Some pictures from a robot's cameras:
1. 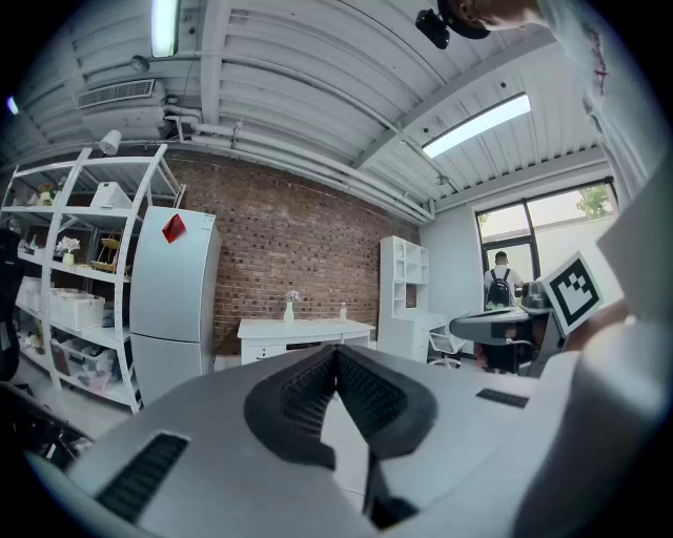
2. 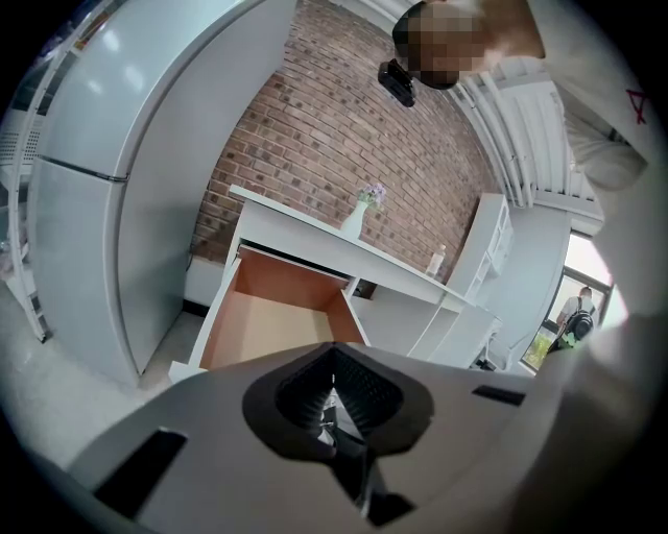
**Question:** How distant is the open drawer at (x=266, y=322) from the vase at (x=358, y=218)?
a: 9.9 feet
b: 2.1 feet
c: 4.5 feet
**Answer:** b

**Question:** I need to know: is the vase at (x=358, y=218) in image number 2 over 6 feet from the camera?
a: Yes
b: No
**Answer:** b

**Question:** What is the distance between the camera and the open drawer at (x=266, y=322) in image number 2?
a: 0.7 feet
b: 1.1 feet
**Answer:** b

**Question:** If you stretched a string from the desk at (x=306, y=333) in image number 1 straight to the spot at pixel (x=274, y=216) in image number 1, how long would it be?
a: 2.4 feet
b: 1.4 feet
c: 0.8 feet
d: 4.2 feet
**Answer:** d

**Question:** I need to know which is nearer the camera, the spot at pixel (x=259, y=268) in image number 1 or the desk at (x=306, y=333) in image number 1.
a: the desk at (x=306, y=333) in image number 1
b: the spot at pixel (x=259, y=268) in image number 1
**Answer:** a

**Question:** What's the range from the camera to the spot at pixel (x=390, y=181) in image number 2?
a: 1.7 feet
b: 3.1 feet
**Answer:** b

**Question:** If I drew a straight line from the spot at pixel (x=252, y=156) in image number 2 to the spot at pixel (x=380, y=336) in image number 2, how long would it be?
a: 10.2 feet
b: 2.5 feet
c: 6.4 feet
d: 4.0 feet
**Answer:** d

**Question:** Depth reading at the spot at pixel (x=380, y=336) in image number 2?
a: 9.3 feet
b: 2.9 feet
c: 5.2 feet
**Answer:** b

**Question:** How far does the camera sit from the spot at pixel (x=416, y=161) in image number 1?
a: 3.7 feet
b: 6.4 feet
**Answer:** b

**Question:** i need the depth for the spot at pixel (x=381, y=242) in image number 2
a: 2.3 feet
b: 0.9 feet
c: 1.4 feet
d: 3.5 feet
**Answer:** d

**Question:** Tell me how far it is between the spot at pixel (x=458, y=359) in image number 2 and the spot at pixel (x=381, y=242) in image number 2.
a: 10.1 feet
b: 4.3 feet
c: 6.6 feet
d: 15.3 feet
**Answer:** b

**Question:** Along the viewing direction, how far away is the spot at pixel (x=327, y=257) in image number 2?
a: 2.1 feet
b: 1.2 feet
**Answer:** b

